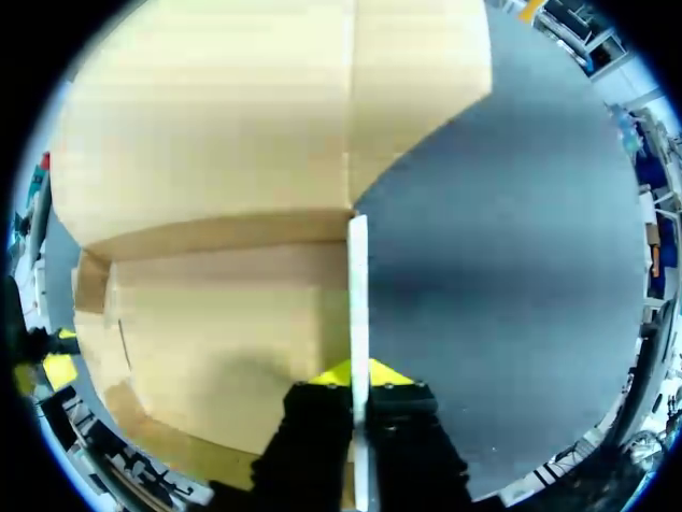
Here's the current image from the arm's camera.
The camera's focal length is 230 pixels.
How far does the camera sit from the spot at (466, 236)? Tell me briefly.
Somewhere near 4.1 in.
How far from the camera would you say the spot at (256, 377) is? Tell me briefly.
The depth is 4.1 in.
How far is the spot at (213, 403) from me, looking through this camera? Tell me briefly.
I'd say 4.1 in.
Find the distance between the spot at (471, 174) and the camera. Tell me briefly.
The depth is 4.2 in.
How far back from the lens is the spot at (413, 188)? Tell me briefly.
Depth: 4.2 in.
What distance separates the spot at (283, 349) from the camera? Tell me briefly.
About 4.1 in from the camera.
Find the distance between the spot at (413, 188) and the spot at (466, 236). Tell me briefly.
About 1.5 in, straight-line.
